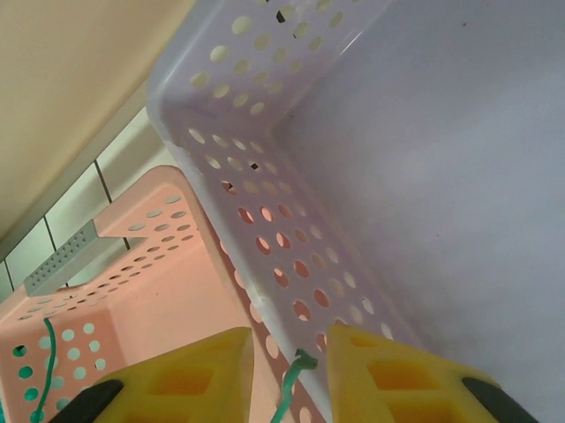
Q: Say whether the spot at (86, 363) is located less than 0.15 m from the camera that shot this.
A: No.
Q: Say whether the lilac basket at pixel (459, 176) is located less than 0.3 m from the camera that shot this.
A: Yes.
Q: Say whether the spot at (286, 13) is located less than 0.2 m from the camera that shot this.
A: Yes.
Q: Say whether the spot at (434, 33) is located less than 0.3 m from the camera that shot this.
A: Yes.
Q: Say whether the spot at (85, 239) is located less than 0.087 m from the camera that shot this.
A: No.
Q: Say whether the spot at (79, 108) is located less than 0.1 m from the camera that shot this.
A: No.
